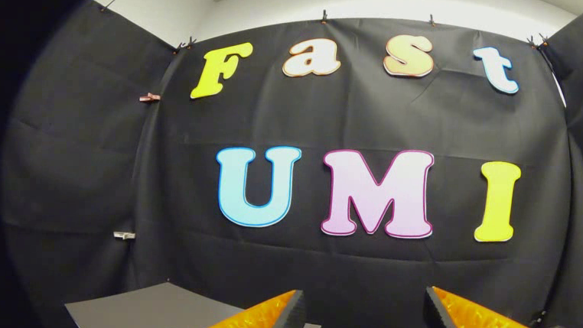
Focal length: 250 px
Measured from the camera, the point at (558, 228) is 17in away.
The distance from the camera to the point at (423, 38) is 31in.
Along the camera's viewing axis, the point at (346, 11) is 38in out.
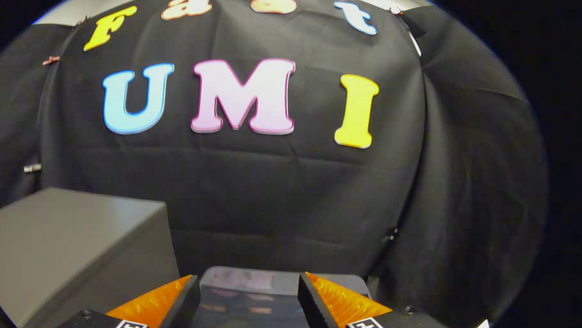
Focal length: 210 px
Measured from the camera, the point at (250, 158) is 26in away.
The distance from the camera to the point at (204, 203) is 26in.
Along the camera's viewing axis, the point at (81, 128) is 21in out.
